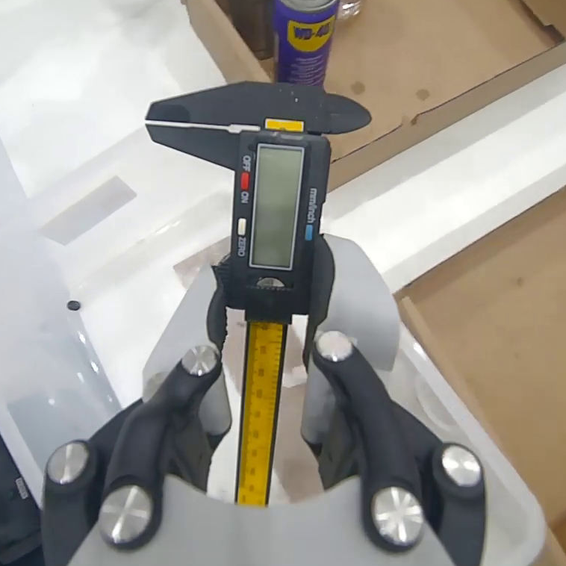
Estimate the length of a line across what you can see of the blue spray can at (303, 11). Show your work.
True size ≈ 4.1 cm
Endpoints: (273, 11), (336, 12)
Size in the image = √((336 − 273)² + (12 − 11)²) = 63 px
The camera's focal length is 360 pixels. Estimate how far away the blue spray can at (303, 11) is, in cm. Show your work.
Depth = focal length × true size / size in the image = 360 × 4.1 / 63 = 23.4 cm
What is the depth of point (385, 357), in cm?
9.6
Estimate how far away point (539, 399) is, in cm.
25.9
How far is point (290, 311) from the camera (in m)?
0.129
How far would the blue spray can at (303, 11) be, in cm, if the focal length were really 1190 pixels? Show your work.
Depth = focal length × true size / size in the image = 1190 × 4.1 / 63 = 77.4 cm
